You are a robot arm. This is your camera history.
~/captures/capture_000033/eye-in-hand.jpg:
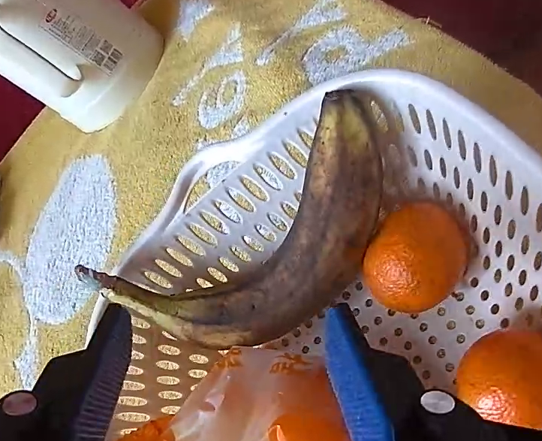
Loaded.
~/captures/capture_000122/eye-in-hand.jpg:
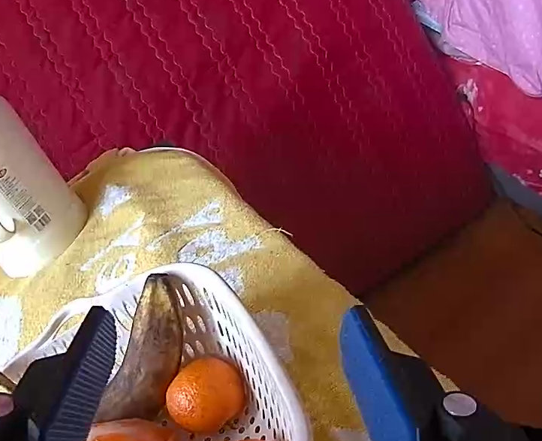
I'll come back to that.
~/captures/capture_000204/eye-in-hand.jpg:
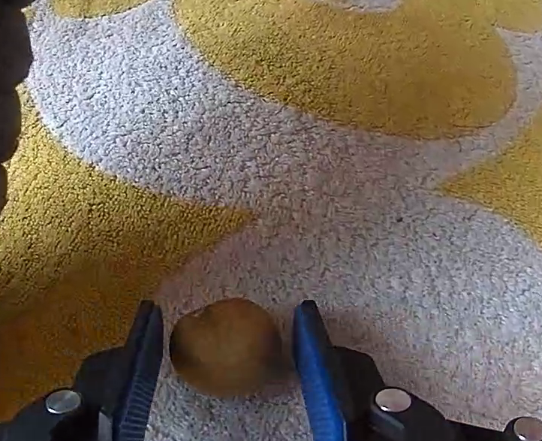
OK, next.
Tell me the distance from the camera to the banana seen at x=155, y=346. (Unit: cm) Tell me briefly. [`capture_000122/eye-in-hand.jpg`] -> Around 21.8 cm.
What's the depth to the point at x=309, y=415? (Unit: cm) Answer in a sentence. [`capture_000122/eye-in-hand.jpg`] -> Its depth is about 21.5 cm.
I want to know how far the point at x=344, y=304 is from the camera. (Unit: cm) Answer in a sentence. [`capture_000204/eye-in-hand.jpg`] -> I'd say 13.5 cm.
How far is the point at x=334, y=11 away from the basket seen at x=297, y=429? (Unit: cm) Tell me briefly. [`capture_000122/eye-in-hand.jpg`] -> Approximately 103.5 cm.
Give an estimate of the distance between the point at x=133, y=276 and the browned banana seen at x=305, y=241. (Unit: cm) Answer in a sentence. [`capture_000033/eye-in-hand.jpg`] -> That's roughly 7.1 cm.
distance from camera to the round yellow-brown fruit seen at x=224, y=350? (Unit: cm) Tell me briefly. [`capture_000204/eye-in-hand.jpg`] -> About 11.0 cm.
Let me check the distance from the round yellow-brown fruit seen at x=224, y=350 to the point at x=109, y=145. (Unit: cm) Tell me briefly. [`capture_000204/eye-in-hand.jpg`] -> Estimated: 10.9 cm.
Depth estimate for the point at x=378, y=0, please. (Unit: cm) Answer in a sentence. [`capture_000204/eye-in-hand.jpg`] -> The depth is 22.5 cm.
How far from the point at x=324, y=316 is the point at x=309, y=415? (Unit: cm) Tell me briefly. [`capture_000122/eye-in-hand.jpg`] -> Approximately 6.5 cm.
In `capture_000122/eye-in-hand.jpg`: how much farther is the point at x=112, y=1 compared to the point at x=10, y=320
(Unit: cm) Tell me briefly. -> Just about 49.0 cm.
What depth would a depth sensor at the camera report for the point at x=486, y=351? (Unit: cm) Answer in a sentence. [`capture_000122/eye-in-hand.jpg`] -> The depth is 91.3 cm.
